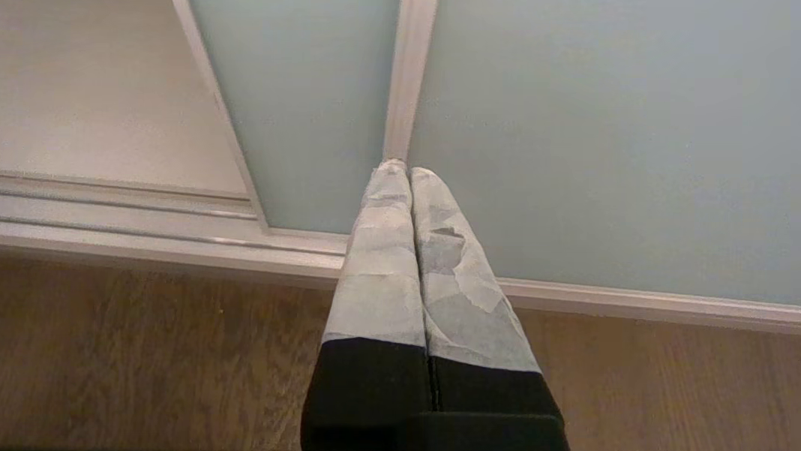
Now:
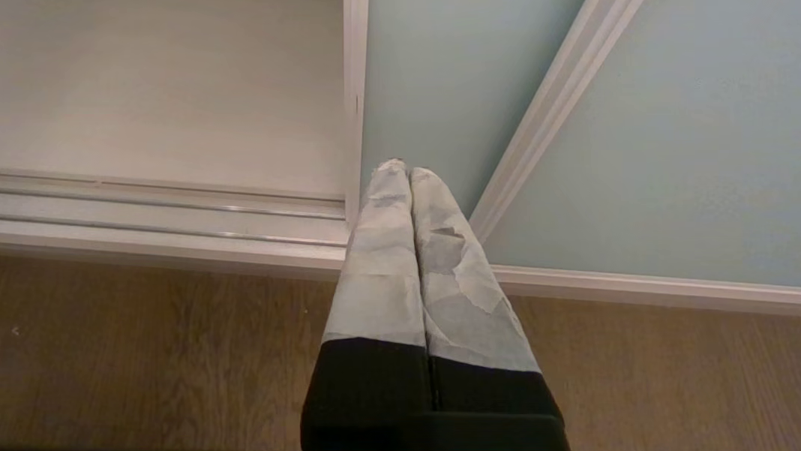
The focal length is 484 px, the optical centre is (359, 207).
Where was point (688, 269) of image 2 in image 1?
[607, 275]
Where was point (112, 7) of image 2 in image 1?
[50, 5]
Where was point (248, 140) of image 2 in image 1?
[172, 138]
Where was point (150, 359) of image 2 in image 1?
[61, 355]
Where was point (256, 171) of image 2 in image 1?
[177, 169]
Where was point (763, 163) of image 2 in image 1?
[638, 165]
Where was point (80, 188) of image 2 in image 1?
[1, 184]
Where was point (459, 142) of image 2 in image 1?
[340, 141]
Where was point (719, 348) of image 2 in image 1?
[645, 357]
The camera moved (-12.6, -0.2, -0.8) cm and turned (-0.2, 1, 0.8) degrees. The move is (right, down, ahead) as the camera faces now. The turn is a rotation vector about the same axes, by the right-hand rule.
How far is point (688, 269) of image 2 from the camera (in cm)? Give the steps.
Same point in image 1: (607, 275)
Lens distortion: small
Without the rotation = (607, 275) rotated by (0.2, -1, -0.8) degrees = (597, 269)
Shift in x = 597 - 688 = -91 px
Pixels from centre = 597 - 359 = 238 px
Depth = (focal length * move right - pixels from centre * move ahead) / shift = (484 * (-12.6) - 238 * (-0.8)) / (-91) = (-6098.4 - (-190.4)) / (-91) = -5908 / (-91) = 64.9 cm
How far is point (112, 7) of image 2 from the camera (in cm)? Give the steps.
Same point in image 1: (50, 5)
Lens distortion: small
Without the rotation = (50, 5) rotated by (0.2, -1, -0.8) degrees = (35, 5)
Shift in x = 35 - 112 = -77 px
Pixels from centre = 35 - 359 = -324 px
Depth = (focal length * move right - pixels from centre * move ahead) / shift = (484 * (-12.6) - (-324) * (-0.8)) / (-77) = (-6098.4 - 259.2) / (-77) = -6357.6 / (-77) = 82.6 cm
